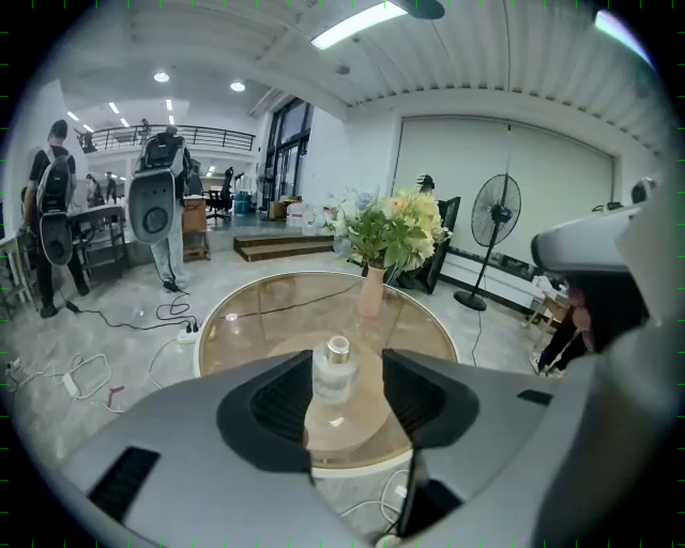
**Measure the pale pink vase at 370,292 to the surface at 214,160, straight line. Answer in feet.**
I'd say 27.3 feet.

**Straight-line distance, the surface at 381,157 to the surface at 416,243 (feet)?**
Looks like 9.4 feet.

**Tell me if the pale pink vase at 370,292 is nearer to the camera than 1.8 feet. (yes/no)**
Yes.

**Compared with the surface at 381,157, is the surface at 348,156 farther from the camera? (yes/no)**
Yes.

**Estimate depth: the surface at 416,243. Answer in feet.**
The camera is 0.9 feet from the surface at 416,243.

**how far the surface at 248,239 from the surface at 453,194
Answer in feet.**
They're about 9.7 feet apart.

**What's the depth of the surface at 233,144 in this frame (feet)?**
15.7 feet from the camera.

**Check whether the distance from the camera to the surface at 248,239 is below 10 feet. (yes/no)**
Yes.

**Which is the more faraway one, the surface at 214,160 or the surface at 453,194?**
The surface at 214,160.

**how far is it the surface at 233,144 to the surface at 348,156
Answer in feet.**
My estimate is 19.5 feet.

